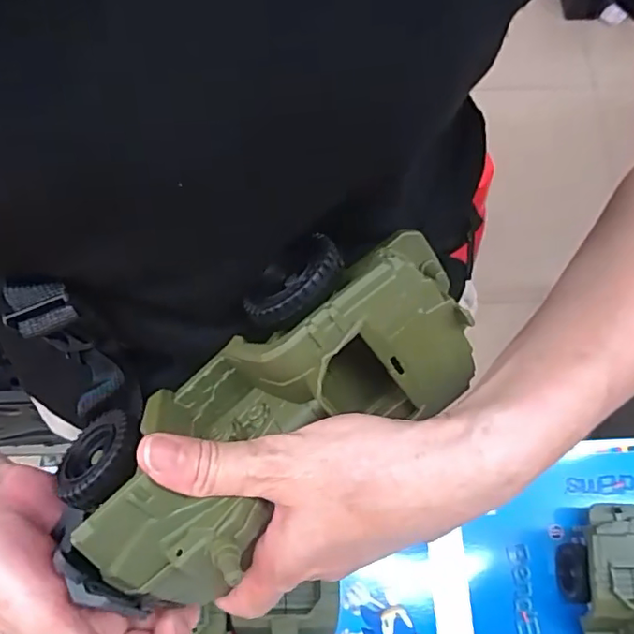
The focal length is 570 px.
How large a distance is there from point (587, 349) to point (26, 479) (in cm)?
24.2

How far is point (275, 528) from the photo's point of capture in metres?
0.205

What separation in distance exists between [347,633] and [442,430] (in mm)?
320

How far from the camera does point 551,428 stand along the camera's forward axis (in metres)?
0.191

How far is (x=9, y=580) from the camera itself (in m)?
0.207

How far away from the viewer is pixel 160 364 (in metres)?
0.307

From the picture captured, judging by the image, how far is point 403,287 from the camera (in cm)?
21.0

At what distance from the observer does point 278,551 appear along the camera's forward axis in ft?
0.671

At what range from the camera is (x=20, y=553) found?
21.5 centimetres

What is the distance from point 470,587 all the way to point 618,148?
1.170ft

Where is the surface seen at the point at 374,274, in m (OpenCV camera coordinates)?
(0.020, -0.013, 0.208)

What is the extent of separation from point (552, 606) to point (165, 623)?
34.2cm

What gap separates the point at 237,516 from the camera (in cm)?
20.9

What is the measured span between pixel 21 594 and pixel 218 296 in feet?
0.469

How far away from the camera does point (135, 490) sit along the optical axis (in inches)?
7.88

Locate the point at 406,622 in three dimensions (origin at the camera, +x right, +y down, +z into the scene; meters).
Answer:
(0.072, 0.247, 0.426)

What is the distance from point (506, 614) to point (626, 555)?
10.6 centimetres

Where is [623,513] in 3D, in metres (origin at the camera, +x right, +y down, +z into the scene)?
(0.240, 0.157, 0.435)
